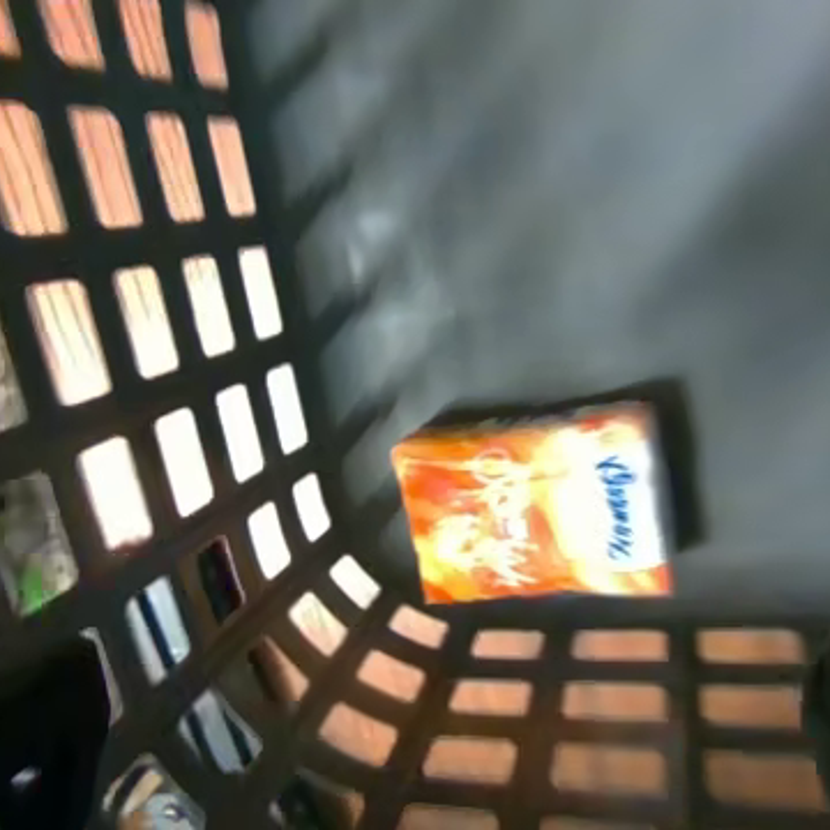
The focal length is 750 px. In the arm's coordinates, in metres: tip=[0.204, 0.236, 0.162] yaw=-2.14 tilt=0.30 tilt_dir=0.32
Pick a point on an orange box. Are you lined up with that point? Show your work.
Orange box: at (531, 499)
Where the gripper would land: (551, 426)
Offset right in the image ≈ -0.004 m
Offset up in the image ≈ -0.019 m
Image right, in the arm's axes = (cos(yaw), sin(yaw)) = (cos(-2.14), sin(-2.14)) = (-0.539, -0.842)
Image up, in the arm's axes = (-sin(yaw), cos(yaw)) = (0.842, -0.539)
Move = offset right × image right + offset up × image up = -0.004 × (-0.539, -0.842) + (-0.019) × (0.842, -0.539) = (-0.014, 0.014) m
Goal = tip + move = (0.204, 0.236) + (-0.014, 0.014) = (0.190, 0.250) m
Distance to move = √((-0.014)² + 0.014²) = 0.01980 m
Lined up (within 0.02 m)? 0.01980 < 0.02, so yes
